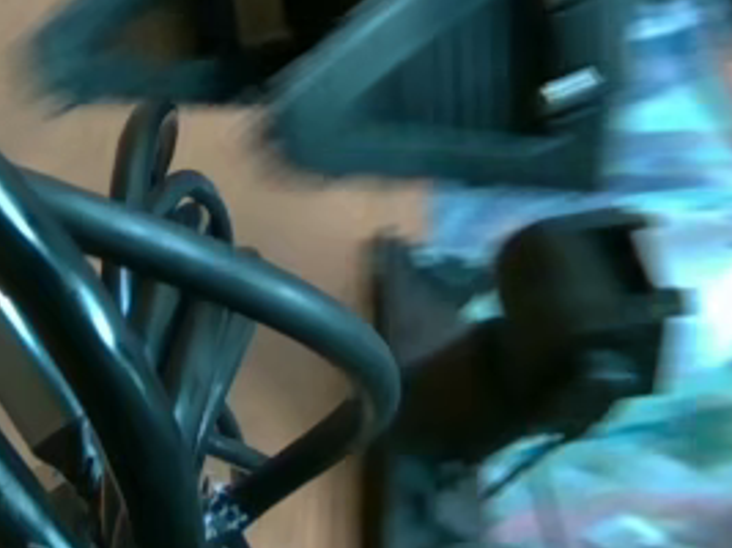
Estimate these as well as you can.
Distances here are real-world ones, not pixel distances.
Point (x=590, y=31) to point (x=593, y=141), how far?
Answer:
2.1 centimetres
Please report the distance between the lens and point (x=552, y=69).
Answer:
17.9 centimetres
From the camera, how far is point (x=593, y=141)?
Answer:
18.4 centimetres
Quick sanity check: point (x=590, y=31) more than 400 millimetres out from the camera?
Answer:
no
